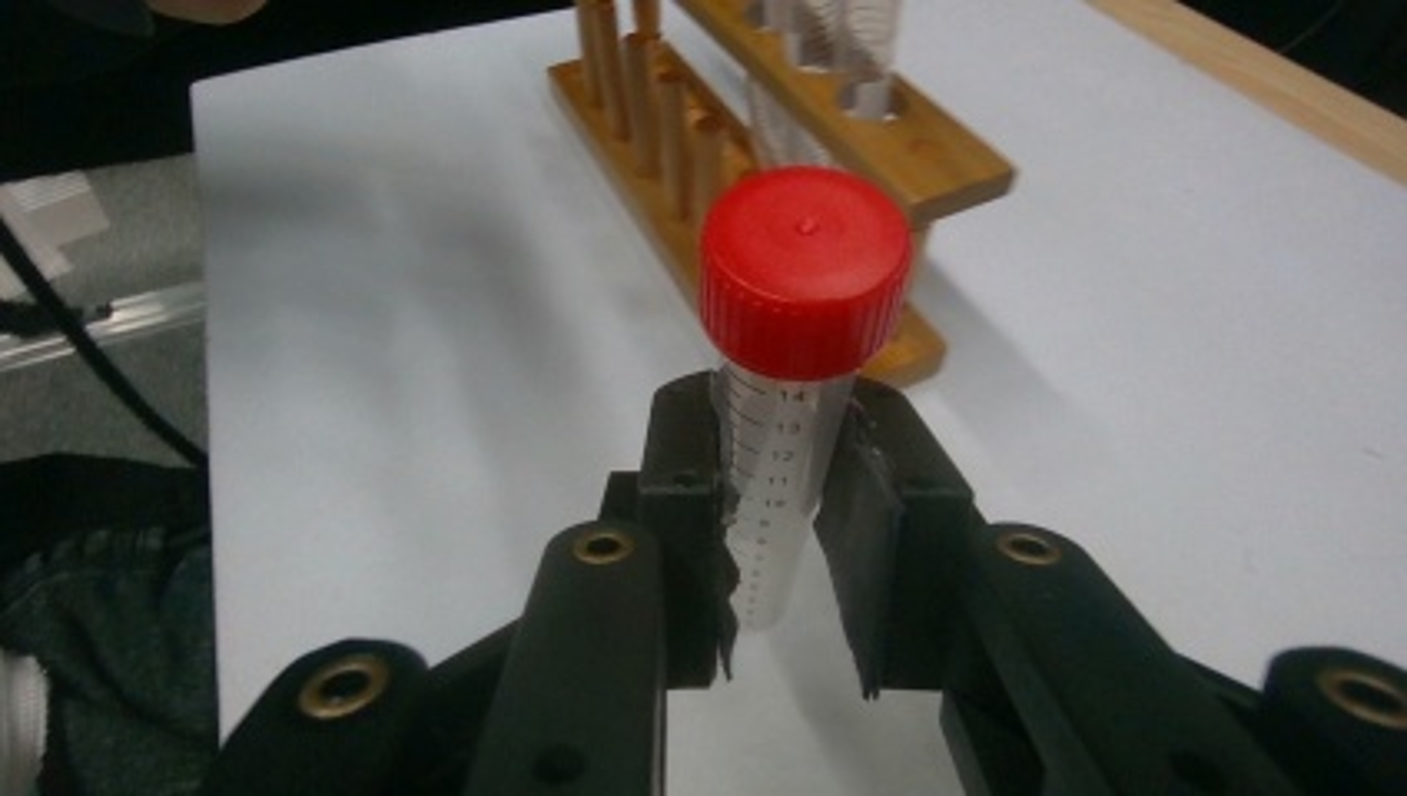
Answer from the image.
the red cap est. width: 15 mm
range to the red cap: 56 mm
